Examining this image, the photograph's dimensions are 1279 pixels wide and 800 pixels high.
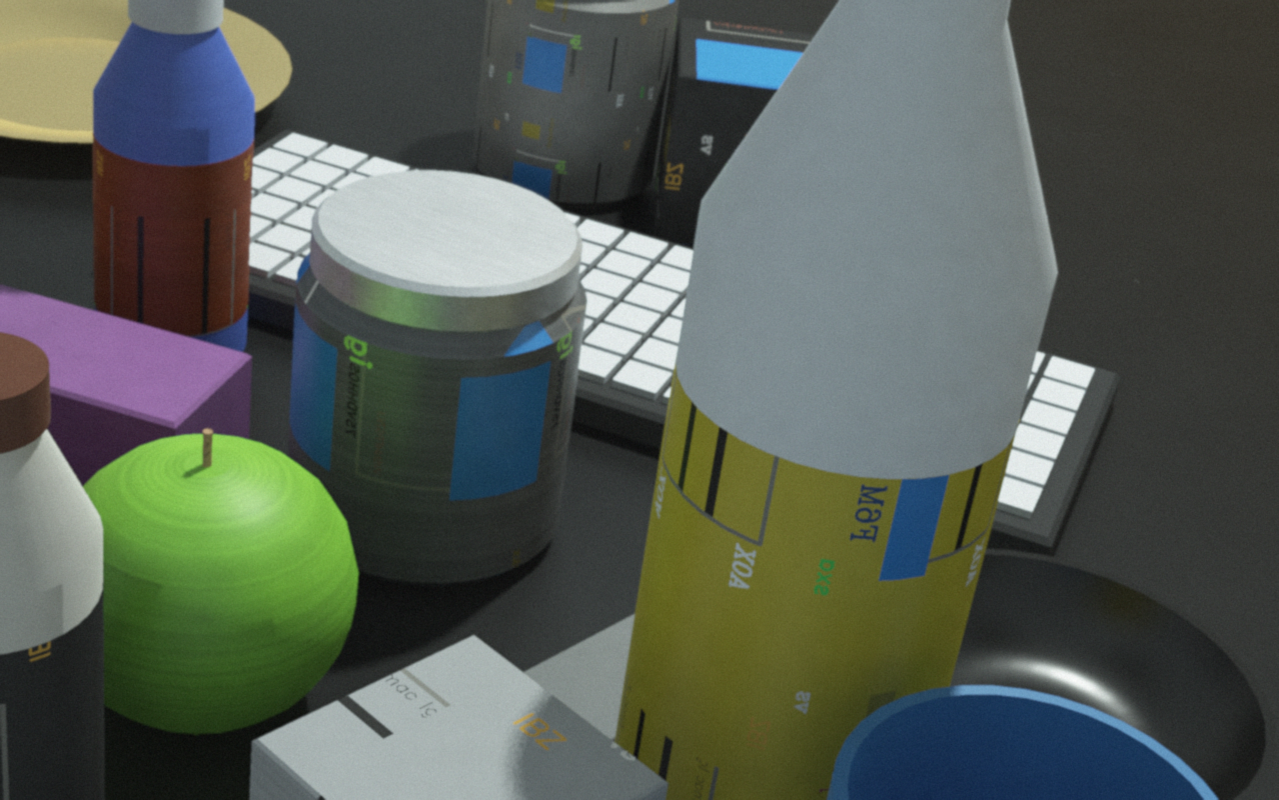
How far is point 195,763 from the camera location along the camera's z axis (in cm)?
53.4

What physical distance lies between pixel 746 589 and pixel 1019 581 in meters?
0.209

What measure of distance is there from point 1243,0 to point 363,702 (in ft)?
3.127

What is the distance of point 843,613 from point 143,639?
18.1cm

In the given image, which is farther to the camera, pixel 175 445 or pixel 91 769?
pixel 175 445

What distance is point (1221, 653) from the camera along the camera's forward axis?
0.591 metres

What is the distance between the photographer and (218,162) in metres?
0.665

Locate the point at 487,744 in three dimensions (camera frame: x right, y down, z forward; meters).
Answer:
(-0.032, 0.071, 0.421)

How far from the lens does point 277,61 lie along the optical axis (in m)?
0.908

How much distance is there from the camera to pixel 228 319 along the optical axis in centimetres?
70.0

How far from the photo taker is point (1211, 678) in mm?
590

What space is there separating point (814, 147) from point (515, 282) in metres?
0.185

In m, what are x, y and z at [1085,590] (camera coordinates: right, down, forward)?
(0.135, 0.058, 0.618)

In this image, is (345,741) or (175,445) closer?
(345,741)

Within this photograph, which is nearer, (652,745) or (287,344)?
(652,745)

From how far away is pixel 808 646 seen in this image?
43.5cm

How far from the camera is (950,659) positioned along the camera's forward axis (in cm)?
45.9

